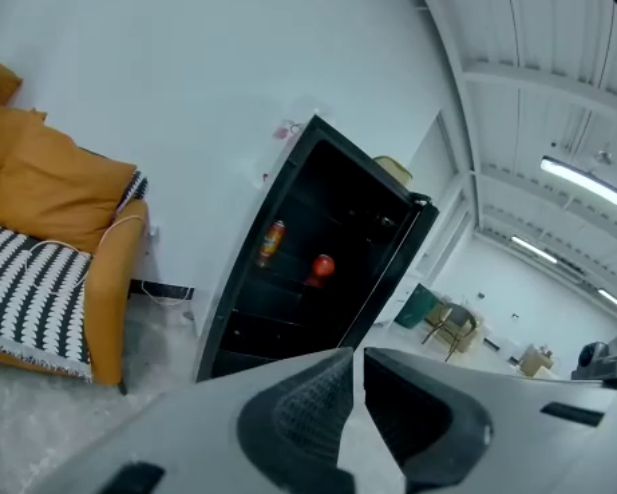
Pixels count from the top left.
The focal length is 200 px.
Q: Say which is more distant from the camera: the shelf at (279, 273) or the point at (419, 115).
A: The point at (419, 115)
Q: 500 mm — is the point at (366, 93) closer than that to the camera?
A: No
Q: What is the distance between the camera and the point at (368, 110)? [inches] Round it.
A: ~46 in
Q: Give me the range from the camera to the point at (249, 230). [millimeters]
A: ~420 mm
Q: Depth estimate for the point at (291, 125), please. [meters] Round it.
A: ~1.00 m
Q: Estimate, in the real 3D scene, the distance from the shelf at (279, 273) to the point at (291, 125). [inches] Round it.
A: ~31 in
